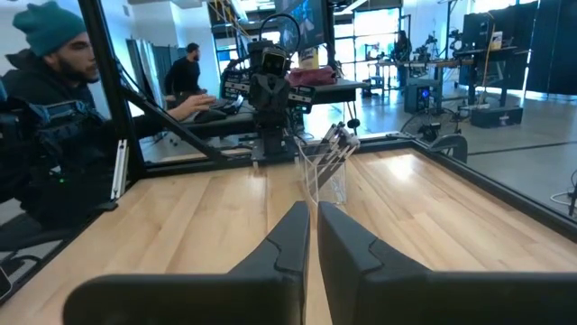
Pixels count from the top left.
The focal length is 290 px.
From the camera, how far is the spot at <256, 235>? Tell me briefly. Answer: The spot at <256, 235> sits 44.9cm from the camera.
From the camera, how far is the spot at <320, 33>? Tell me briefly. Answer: The spot at <320, 33> sits 99.5cm from the camera.
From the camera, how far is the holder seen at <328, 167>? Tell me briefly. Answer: The holder seen at <328, 167> sits 51.5cm from the camera.
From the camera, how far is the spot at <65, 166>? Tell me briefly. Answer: The spot at <65, 166> sits 76.4cm from the camera.
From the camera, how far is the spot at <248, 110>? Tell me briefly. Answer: The spot at <248, 110> sits 116.7cm from the camera.
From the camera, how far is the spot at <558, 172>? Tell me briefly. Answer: The spot at <558, 172> sits 233.0cm from the camera.
